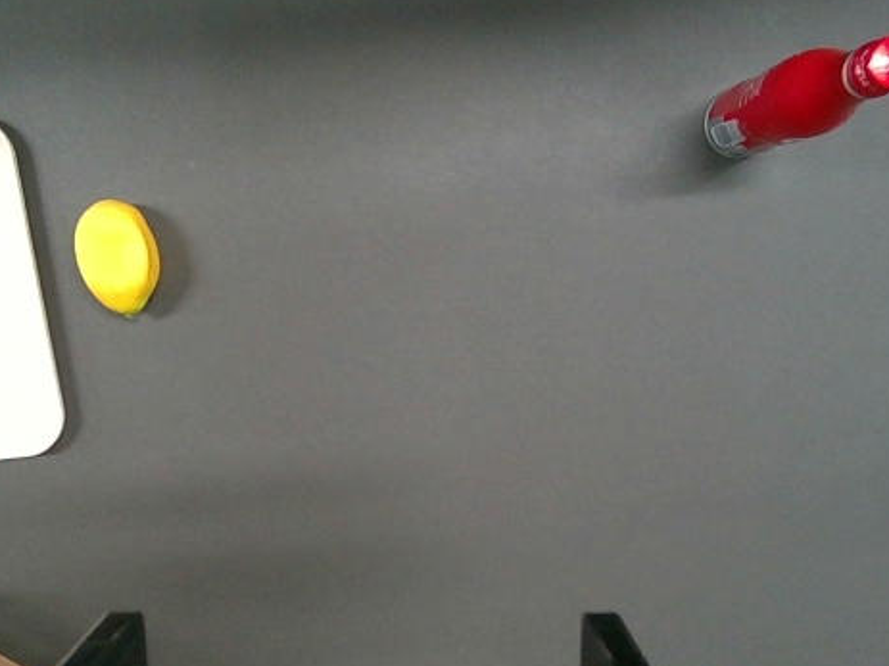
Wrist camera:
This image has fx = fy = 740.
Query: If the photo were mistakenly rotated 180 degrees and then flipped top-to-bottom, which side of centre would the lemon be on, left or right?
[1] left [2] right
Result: 2
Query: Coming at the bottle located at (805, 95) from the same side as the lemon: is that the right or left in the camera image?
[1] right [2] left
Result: 2
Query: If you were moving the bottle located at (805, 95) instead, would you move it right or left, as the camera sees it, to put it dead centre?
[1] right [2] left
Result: 2
